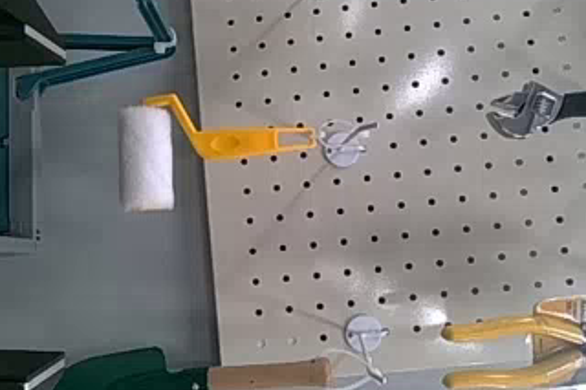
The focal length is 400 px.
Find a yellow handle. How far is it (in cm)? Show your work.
Location: (553, 370)
Opposite edges: (452, 389), (585, 363)
Size in pixels = √((585 - 452)² + (389 - 363)²) = 136 px
Physical size ≈ 9.5 cm
Depth = focal length × physical size / size in pixels = 400 × 9.5 / 136 = 27.9 cm
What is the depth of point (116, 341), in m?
0.40
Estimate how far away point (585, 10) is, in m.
0.38
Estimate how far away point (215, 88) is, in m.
0.40
